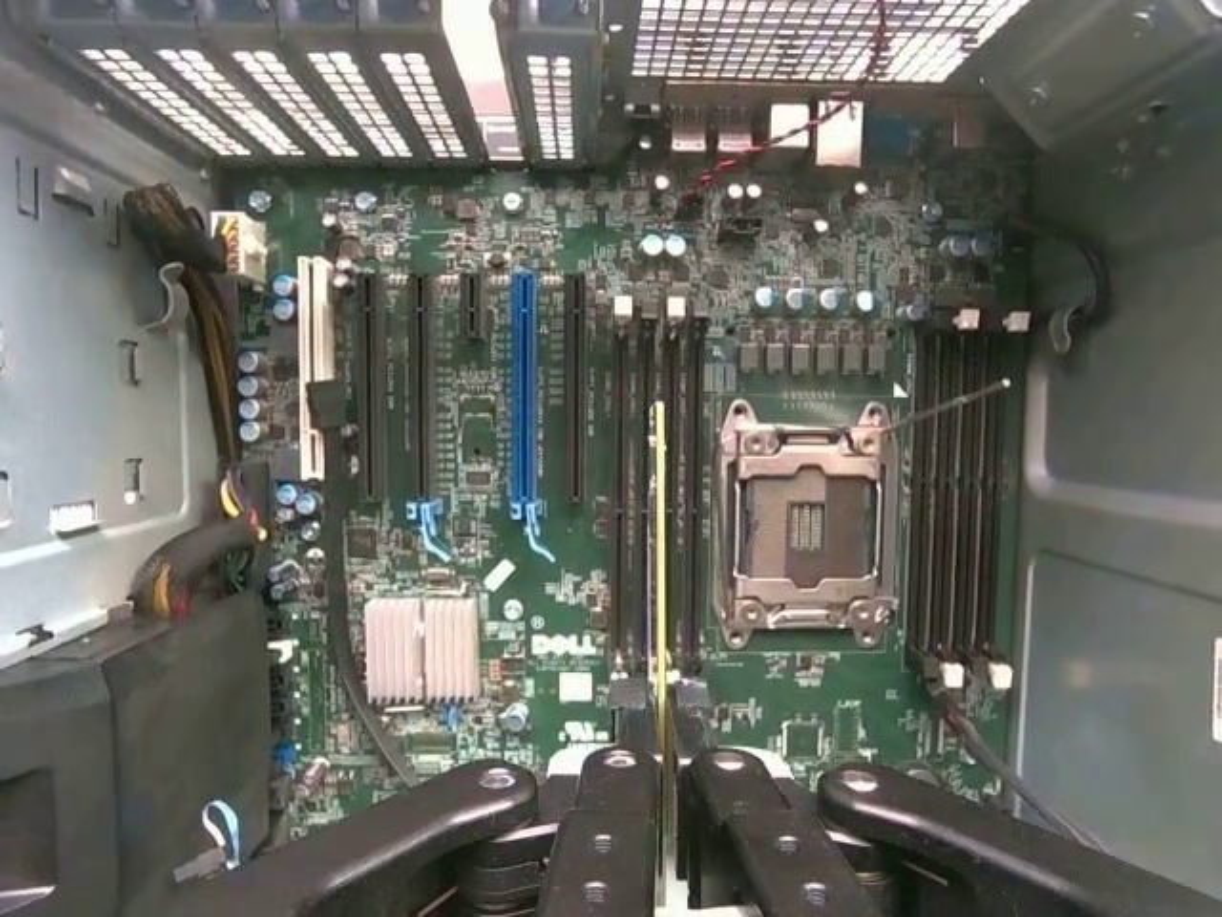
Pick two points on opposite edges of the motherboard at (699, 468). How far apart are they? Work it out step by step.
Real size ≈ 30.8 cm
Edge pixels: (277, 490), (1019, 452)
Apparent size = √((1019 − 277)² + (490 − 452)²) = 743 px
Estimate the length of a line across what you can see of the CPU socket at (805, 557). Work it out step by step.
Real size ≈ 8.5 cm
Edge pixels: (805, 426), (805, 629)
Apparent size = 629 − 426 = 203 px
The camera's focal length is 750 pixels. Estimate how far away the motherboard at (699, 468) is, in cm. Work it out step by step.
Depth = focal length × real size / apparent size = 750 × 30.8 / 743 = 31.1 cm
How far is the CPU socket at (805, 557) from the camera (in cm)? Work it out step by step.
Depth = focal length × real size / apparent size = 750 × 8.5 / 203 = 31.4 cm
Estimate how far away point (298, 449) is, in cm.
30.5
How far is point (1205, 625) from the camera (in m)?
0.226
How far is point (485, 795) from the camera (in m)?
0.096
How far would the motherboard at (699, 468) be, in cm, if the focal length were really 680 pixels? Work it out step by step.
Depth = focal length × real size / apparent size = 680 × 30.8 / 743 = 28.2 cm
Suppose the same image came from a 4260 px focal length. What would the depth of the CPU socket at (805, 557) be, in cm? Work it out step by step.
Depth = focal length × real size / apparent size = 4260 × 8.5 / 203 = 178.4 cm
